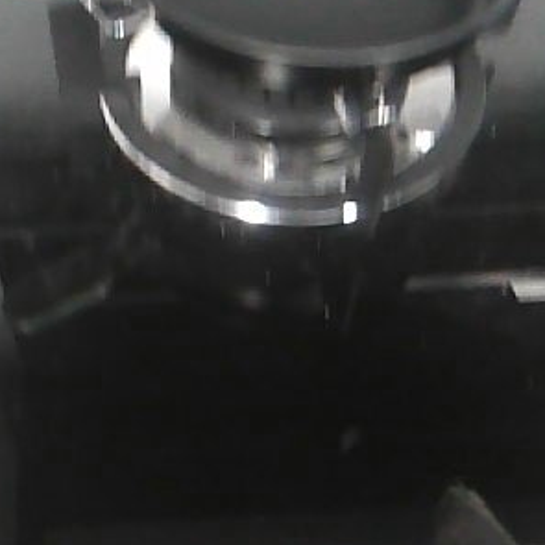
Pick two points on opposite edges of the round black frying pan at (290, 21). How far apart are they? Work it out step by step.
Real span ≈ 12.3 cm
Edge pixels: (161, 21), (497, 21)
Span in pixels = 497 - 161 = 336 px
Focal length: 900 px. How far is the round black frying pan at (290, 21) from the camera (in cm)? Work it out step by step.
Depth = focal length × real span / span in pixels = 900 × 12.3 / 336 = 32.9 cm
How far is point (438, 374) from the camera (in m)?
0.349
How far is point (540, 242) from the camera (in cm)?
38.5
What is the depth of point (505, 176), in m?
0.406
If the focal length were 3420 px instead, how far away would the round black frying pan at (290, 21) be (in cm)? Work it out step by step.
Depth = focal length × real span / span in pixels = 3420 × 12.3 / 336 = 125.2 cm
